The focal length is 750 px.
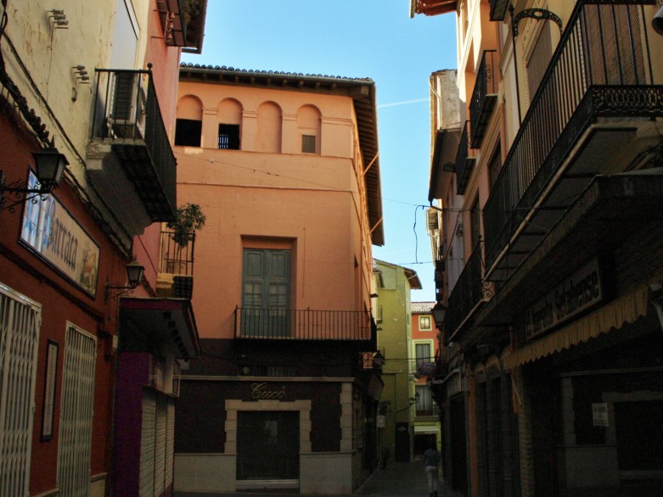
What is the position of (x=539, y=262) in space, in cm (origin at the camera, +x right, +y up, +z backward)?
(203, -14, -728)

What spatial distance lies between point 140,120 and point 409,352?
46787mm

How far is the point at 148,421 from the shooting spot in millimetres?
12611

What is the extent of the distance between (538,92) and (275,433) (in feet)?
52.8

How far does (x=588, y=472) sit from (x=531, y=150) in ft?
13.8

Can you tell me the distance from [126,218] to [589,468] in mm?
6786

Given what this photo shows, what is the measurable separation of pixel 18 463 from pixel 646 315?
206 inches

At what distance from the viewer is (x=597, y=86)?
18.9ft

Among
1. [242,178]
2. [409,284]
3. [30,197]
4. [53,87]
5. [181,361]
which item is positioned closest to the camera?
[30,197]

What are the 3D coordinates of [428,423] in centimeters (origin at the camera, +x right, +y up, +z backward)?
(724, -1311, -5617)

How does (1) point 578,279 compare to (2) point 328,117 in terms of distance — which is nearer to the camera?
(1) point 578,279

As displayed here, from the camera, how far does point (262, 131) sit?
24213 millimetres

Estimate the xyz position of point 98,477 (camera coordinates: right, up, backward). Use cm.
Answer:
(-284, -280, -934)

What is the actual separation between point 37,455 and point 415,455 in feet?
167

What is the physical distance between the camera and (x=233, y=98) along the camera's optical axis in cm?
2432

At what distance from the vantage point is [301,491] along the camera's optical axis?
69.0 ft

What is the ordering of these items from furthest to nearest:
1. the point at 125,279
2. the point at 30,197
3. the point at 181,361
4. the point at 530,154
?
1. the point at 181,361
2. the point at 125,279
3. the point at 530,154
4. the point at 30,197

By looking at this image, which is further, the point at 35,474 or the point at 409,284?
the point at 409,284

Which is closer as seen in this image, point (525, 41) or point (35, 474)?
point (35, 474)

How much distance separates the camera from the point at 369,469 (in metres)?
30.7

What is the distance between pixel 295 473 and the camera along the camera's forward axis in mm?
21325

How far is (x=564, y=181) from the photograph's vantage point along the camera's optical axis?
6.84 m

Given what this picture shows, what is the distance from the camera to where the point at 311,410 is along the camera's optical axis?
855 inches
